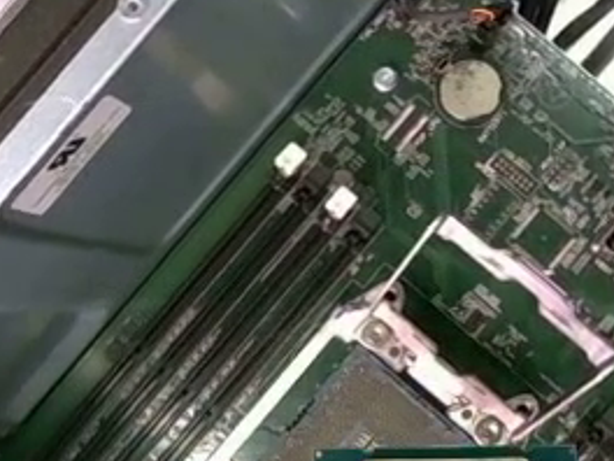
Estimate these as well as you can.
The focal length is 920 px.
Give me the range from the camera to the cpu cover at pixel (498,292). Tell me briefly.
Its depth is about 29.0 cm.
What's the distance from my viewpoint to the point at (354,15)? Tell me briefly.
29.0 cm.
What is the depth value of the point at (233,434)? Tell me briefly.
I'd estimate 29.5 cm.
What's the depth to the point at (470,94)? Tell me briefly.
Estimated at 29.2 cm.
Along the viewing direction, how far away is the point at (426,94)? Tell me briefly.
29.7 cm or so.
Would you say the point at (505,313) sits under 12 cm away from the camera?
no
